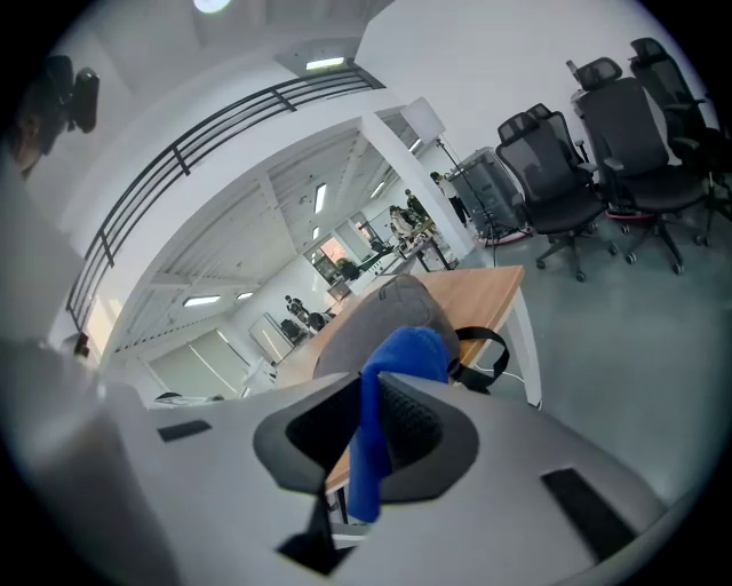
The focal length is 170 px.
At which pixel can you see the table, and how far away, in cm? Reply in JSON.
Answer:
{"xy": [482, 291], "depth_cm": 40.2}

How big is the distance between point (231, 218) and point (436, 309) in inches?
121.27

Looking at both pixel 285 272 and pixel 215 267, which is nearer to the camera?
pixel 215 267

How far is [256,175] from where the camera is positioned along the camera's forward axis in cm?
154.4

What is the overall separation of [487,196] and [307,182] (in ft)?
10.11

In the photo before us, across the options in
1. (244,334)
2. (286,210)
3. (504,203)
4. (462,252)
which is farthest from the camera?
(244,334)

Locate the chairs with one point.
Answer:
(594, 150)

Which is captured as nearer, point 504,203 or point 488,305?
point 488,305

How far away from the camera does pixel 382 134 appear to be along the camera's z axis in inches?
71.80

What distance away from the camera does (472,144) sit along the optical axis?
1716 millimetres

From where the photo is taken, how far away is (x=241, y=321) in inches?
185.30

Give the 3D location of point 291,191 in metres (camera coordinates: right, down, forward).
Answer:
(-1.442, -1.818, 2.846)

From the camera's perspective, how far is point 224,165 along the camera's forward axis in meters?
1.27

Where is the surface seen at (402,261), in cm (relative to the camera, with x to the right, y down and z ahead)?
(43.5, -34.3, 216.0)

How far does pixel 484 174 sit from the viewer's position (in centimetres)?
146.1

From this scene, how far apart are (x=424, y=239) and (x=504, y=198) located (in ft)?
3.52

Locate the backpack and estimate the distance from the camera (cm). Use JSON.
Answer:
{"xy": [383, 316], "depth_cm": 31.4}

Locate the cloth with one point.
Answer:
(368,451)

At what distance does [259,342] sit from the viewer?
480.3 centimetres

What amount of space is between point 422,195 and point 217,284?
4.35 metres

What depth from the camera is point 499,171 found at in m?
1.41
